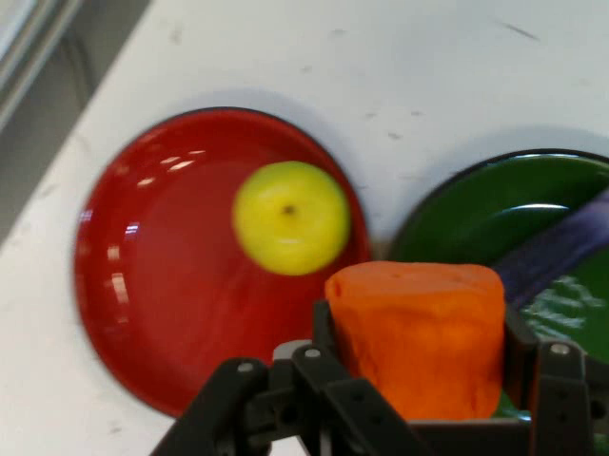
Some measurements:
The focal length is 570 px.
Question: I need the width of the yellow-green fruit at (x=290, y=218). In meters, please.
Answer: 0.085 meters

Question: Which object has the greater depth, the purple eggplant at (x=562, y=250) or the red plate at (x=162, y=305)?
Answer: The red plate

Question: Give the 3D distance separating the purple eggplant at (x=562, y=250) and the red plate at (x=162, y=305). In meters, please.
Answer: 0.303 meters

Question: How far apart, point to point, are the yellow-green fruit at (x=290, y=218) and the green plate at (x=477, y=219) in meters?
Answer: 0.138 meters

